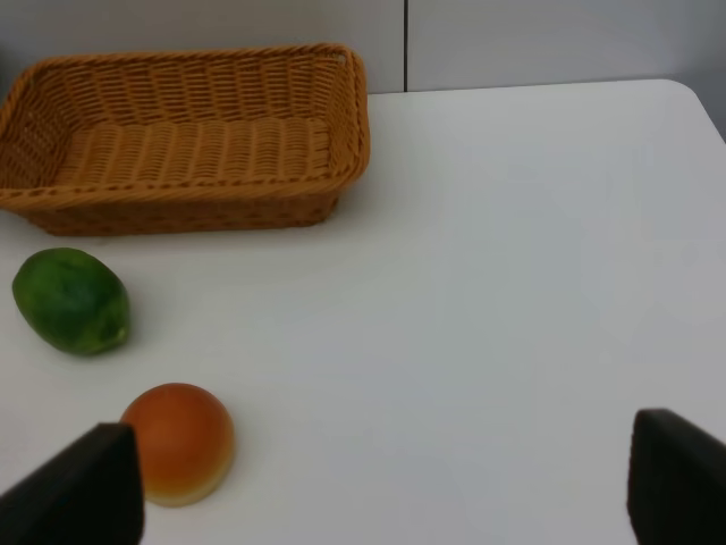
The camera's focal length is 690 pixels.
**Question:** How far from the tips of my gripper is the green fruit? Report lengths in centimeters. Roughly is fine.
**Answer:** 37cm

